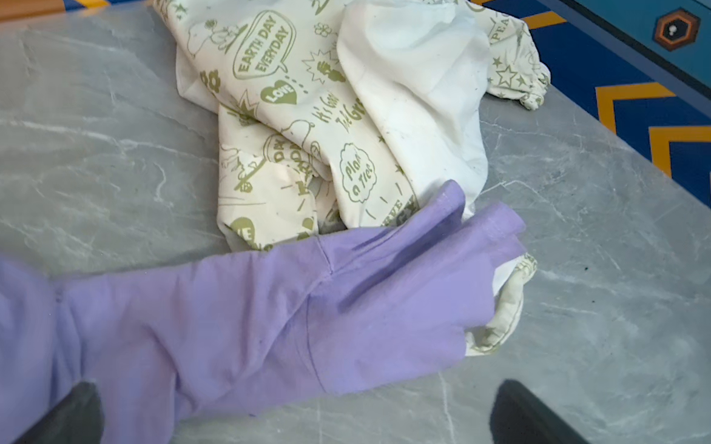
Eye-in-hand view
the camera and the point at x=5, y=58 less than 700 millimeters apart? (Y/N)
Y
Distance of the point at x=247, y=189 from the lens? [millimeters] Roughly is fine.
approximately 282 millimeters
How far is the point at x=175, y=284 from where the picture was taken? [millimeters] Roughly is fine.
approximately 259 millimeters
